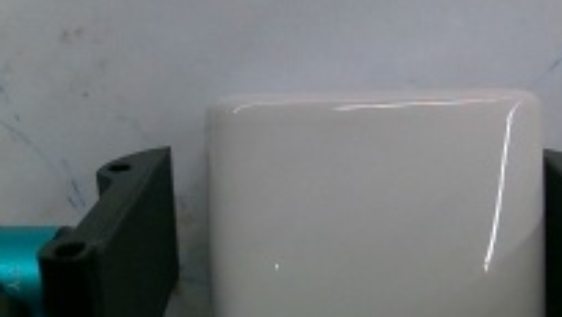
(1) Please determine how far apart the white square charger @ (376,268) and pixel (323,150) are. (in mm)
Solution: 16
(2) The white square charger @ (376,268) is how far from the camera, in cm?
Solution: 7.4
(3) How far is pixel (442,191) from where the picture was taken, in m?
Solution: 0.074
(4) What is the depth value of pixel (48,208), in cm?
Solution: 10.6
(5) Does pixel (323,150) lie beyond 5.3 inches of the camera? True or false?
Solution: False.
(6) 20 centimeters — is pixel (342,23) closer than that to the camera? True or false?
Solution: True.
